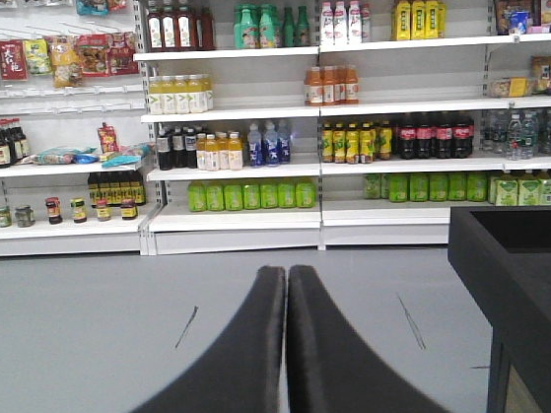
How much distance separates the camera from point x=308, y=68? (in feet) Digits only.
8.5
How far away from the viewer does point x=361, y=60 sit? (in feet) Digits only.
8.3
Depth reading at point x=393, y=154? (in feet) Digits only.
8.5
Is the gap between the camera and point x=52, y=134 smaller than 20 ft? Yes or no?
yes
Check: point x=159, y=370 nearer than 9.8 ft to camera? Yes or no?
yes
